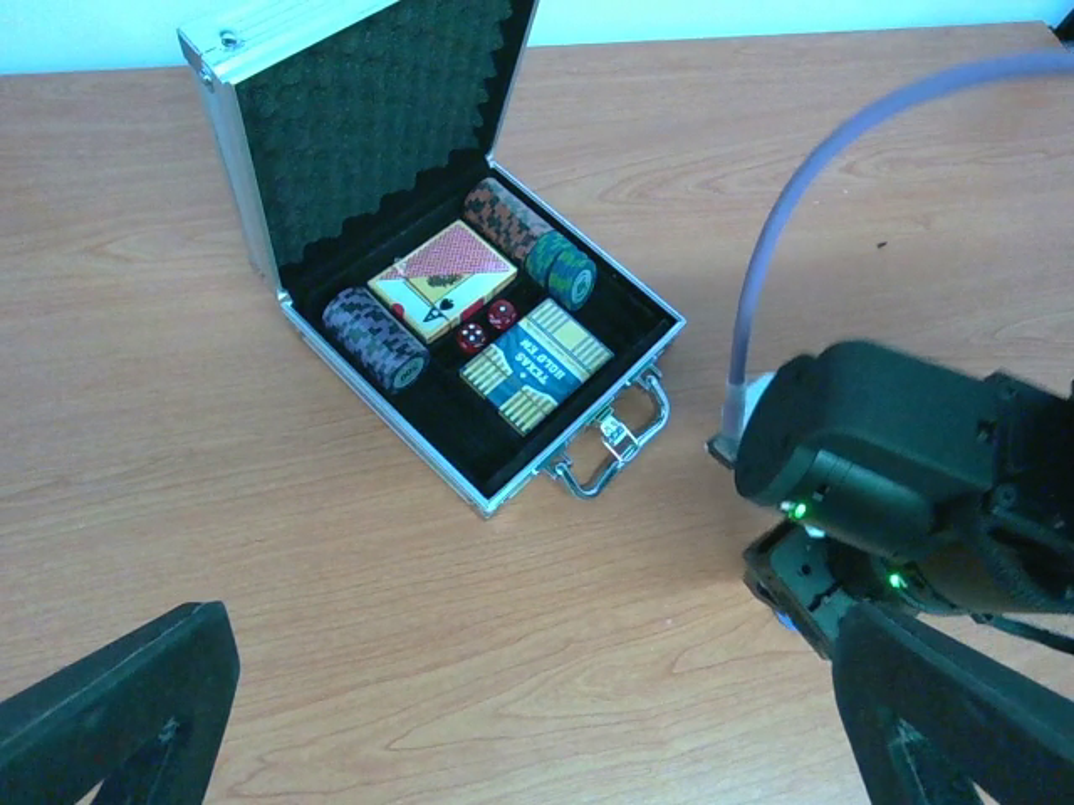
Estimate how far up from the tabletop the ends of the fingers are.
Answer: 32.6 cm
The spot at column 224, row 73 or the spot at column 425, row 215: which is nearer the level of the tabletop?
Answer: The spot at column 425, row 215
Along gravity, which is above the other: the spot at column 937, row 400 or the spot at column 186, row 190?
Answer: The spot at column 937, row 400
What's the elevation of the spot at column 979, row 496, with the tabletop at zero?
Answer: 25.7 cm
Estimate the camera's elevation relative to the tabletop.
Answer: 42.6 cm
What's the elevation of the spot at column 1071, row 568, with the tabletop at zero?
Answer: 25.3 cm
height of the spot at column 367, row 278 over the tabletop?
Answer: 2.7 cm
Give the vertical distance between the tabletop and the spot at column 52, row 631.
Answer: 0.0 cm
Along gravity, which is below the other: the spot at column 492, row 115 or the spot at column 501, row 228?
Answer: The spot at column 501, row 228
